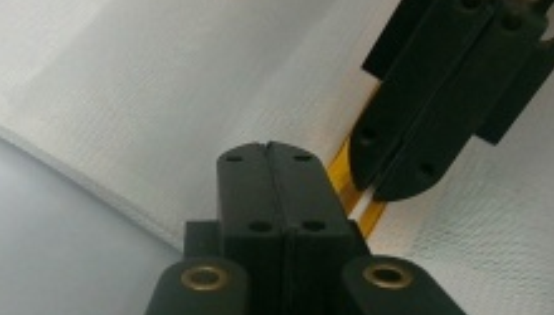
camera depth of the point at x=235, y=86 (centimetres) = 12.4
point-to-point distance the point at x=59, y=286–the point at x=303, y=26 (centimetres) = 8.3
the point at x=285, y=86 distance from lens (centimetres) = 12.6
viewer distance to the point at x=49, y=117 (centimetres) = 11.1
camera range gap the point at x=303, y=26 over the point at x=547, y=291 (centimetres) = 2.8
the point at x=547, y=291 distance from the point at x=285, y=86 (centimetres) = 6.8
